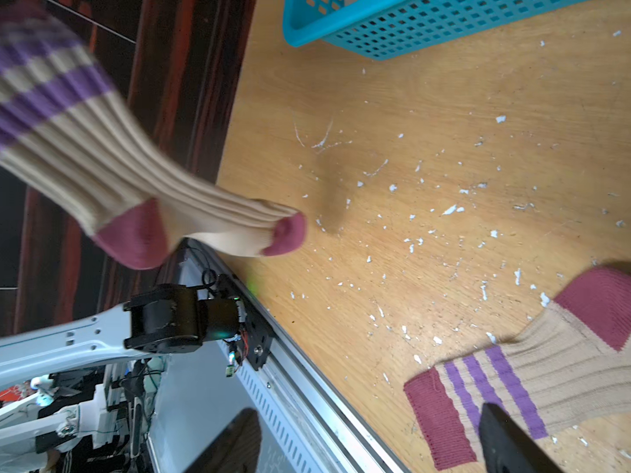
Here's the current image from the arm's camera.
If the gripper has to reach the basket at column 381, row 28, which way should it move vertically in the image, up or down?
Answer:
up
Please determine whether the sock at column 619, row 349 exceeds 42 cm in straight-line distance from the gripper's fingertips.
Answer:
nope
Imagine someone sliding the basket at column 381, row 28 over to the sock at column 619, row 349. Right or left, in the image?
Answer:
right
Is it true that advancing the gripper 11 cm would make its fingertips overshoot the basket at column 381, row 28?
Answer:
nope
